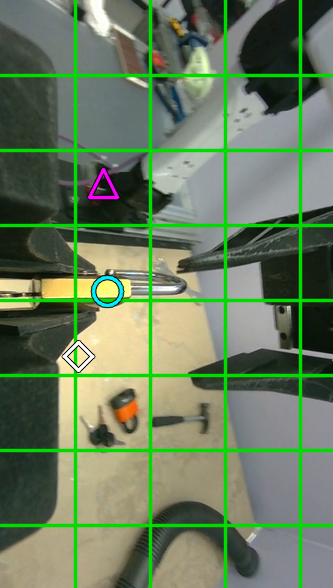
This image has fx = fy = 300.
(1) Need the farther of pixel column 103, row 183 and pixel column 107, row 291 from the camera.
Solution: Pixel column 103, row 183
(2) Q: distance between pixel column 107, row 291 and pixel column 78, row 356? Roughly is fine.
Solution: 0.42 m
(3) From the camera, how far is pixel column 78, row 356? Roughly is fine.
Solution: 0.50 m
